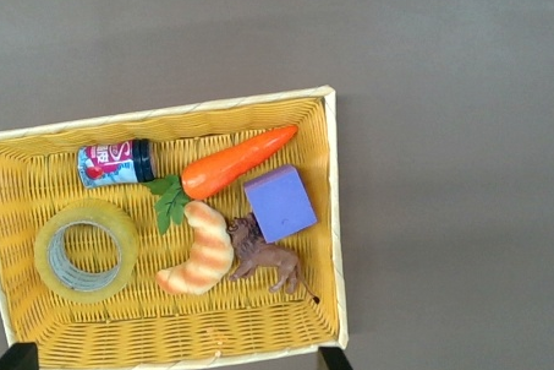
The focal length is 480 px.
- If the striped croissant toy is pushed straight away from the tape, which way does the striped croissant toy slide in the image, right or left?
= right
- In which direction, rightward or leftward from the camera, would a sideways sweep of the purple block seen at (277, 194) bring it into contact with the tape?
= leftward
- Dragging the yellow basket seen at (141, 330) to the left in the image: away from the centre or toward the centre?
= away from the centre
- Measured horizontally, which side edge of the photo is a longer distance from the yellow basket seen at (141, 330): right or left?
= right
